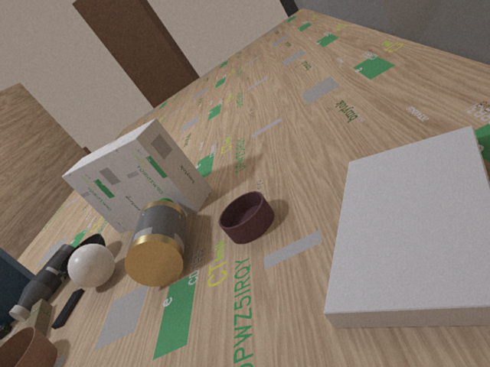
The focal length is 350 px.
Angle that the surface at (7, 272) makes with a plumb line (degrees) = 0°
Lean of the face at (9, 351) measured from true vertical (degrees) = 4°
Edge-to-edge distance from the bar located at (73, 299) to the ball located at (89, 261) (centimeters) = 2 centimetres
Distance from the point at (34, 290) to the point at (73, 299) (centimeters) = 10 centimetres
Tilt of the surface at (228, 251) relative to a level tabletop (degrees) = 0°
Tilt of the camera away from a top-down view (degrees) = 65°
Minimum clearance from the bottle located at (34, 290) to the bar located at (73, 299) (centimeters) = 8 centimetres
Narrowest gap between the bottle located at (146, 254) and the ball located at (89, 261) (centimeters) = 7 centimetres
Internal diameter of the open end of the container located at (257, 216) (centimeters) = 6 centimetres
